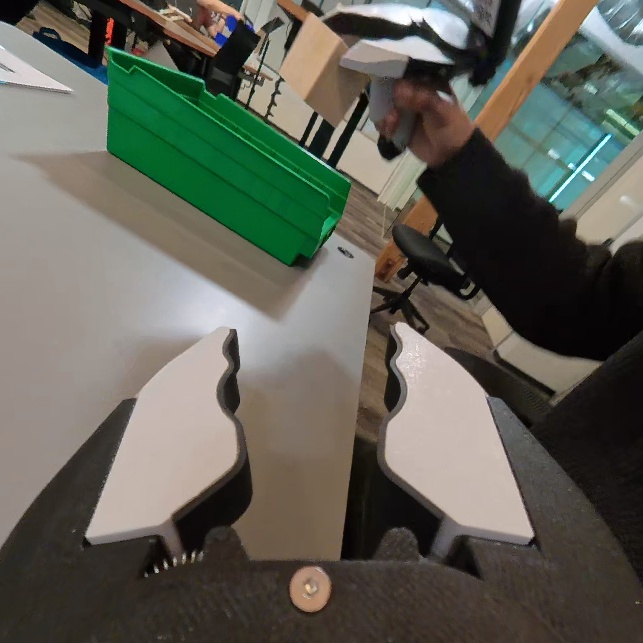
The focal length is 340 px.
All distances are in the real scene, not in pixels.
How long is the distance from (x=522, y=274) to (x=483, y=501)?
0.435m

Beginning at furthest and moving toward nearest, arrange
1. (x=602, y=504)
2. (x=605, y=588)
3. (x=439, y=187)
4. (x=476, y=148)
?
(x=439, y=187)
(x=476, y=148)
(x=602, y=504)
(x=605, y=588)

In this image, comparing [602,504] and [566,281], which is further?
[566,281]

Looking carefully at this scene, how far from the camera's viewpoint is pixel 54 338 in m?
0.199

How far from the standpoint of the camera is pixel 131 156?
43.8cm

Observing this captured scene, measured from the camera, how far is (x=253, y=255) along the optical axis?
43.0cm

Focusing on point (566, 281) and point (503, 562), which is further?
point (566, 281)

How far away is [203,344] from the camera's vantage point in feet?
0.369

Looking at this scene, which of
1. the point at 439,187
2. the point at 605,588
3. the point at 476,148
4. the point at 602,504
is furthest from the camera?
the point at 439,187

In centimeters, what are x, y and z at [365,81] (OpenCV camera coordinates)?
(3.9, -21.4, 33.6)

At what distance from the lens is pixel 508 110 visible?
96.90 inches

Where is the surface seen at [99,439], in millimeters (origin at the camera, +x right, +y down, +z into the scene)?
(-51, 28, 76)

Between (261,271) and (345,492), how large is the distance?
269 millimetres

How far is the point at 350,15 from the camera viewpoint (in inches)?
13.21

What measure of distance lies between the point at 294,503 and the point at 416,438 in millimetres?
148

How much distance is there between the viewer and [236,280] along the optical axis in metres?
0.363

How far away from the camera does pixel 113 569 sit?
0.168ft

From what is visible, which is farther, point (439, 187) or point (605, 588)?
point (439, 187)

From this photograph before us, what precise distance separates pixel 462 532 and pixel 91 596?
6.1cm

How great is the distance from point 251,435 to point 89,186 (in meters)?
0.312

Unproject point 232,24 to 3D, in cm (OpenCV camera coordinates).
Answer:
(-90.6, -294.7, 377.8)

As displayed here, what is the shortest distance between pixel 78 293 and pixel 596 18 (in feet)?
15.153

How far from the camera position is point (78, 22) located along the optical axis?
4.587 meters
